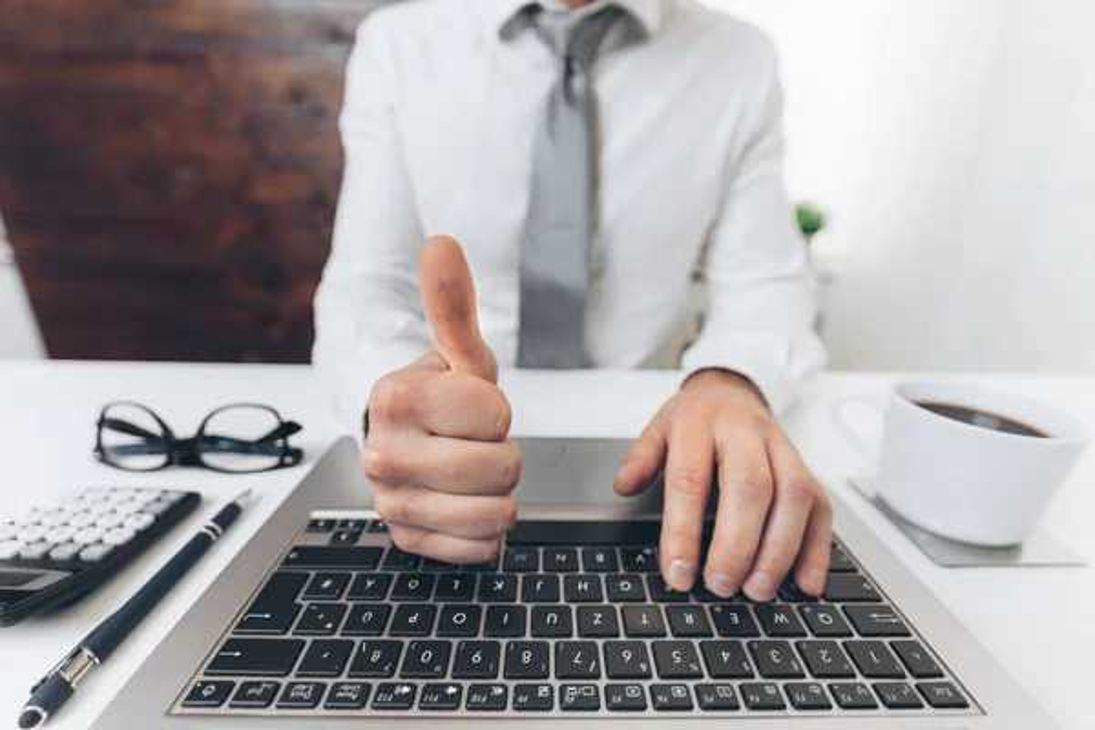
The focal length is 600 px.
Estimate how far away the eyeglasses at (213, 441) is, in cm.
43.0
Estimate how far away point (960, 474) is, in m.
0.342
